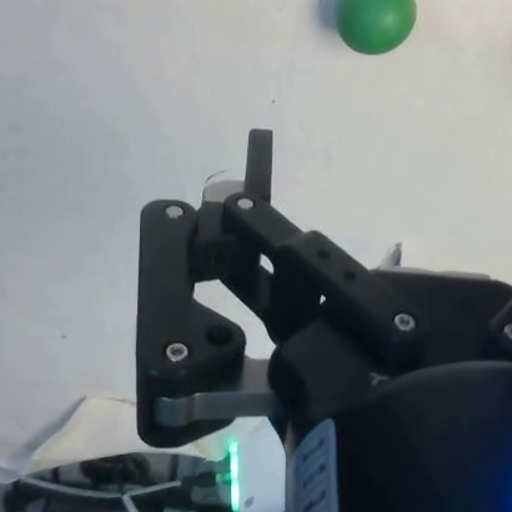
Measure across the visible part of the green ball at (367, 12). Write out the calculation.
Real size: about 4.2 cm
Endpoints: (336, 12), (415, 12)
Size in pixels = 415 - 336 = 79 px
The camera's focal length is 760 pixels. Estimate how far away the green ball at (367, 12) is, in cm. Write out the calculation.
Distance from the camera = focal length * real size / size in pixels = 760 * 4.2 / 79 = 40.4 cm
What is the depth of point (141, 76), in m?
0.461
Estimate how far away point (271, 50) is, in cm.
45.5
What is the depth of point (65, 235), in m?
0.550
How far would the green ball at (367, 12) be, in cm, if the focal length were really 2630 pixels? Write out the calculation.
Distance from the camera = focal length * real size / size in pixels = 2630 * 4.2 / 79 = 139.8 cm
